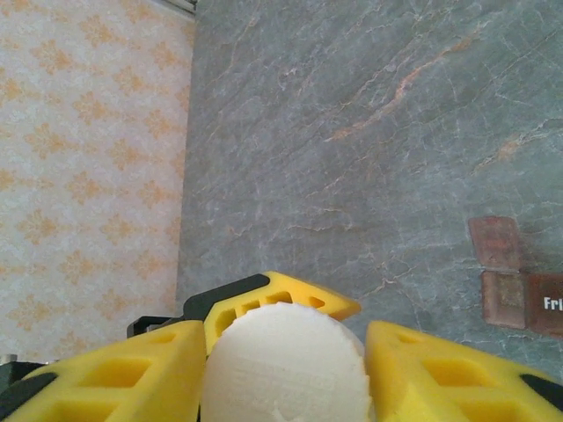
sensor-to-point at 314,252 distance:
395 millimetres
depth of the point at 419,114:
310 millimetres
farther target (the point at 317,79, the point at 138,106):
the point at 138,106
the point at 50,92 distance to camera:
572 millimetres
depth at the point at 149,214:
687 millimetres
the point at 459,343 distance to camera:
272 millimetres
